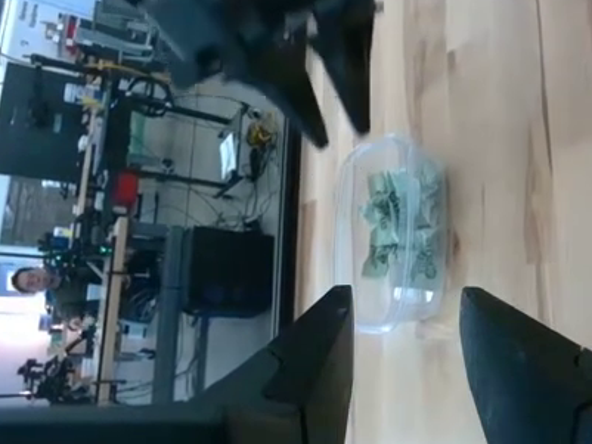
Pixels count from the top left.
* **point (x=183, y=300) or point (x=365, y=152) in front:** point (x=365, y=152)
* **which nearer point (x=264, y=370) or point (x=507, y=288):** point (x=264, y=370)
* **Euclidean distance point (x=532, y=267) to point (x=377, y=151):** 19.7 cm
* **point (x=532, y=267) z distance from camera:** 26.8 cm
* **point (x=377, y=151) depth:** 43.0 cm
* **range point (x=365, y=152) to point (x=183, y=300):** 310.8 cm
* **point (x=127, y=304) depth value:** 359.8 cm
